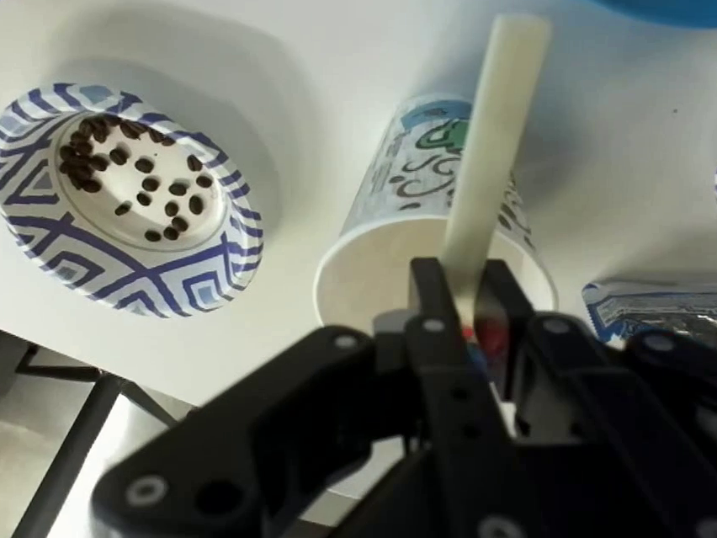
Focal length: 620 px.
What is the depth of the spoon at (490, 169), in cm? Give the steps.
Actual size: about 1.2 cm
Endpoints: (461, 161), (510, 175)
Apparent size = sqrt((510 - 461)^2 + (175 - 161)^2) = 51 px
Depth = focal length * actual size / apparent size = 620 * 1.2 / 51 = 14.6 cm
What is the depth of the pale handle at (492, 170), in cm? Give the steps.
Actual size: about 1.2 cm
Endpoints: (461, 162), (510, 175)
Apparent size = sqrt((510 - 461)^2 + (175 - 162)^2) = 51 px
Depth = focal length * actual size / apparent size = 620 * 1.2 / 51 = 14.6 cm
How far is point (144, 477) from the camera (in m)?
0.085
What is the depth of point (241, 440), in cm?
9.3
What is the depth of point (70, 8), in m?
0.292
